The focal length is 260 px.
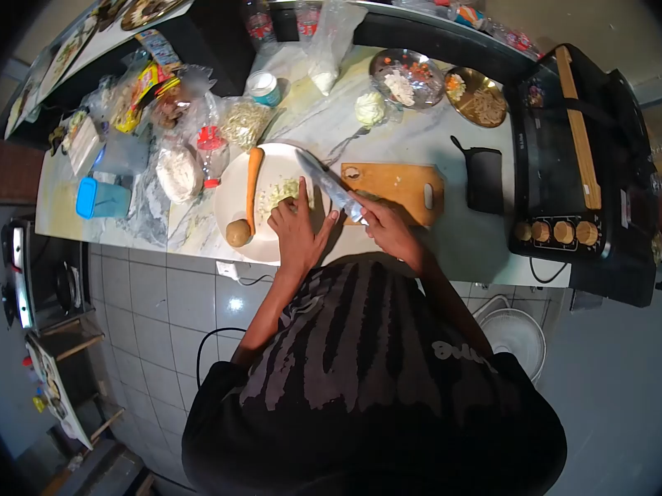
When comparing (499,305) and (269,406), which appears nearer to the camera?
(269,406)

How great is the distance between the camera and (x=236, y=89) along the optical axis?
50.1cm

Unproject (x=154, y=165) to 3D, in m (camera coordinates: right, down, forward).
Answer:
(-0.476, -0.224, 0.536)

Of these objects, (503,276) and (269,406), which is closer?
(269,406)

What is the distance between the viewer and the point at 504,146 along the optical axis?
0.522 meters

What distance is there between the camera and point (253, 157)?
0.506 m

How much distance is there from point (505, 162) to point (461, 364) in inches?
22.33

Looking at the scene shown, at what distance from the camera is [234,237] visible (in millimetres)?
494

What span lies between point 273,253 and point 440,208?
381mm

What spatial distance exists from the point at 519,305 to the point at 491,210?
1.381 m

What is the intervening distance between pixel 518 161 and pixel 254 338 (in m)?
0.732

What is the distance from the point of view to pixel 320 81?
492mm

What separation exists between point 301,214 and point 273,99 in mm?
287

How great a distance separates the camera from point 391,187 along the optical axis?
1.714 feet

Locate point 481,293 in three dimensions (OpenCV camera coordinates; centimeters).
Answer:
(98.6, 29.4, 144.9)

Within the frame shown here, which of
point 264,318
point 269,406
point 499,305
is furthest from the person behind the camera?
point 499,305

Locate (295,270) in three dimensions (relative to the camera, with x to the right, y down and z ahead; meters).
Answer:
(-0.063, 0.039, 0.446)

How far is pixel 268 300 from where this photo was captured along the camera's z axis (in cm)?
44.4

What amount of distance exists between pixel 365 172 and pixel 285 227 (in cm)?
20.9

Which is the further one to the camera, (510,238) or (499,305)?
(499,305)

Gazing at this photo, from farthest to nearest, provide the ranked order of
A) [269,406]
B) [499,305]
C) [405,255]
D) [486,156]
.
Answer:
[499,305]
[486,156]
[405,255]
[269,406]

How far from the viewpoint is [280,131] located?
0.534 metres

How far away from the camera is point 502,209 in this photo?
530 mm
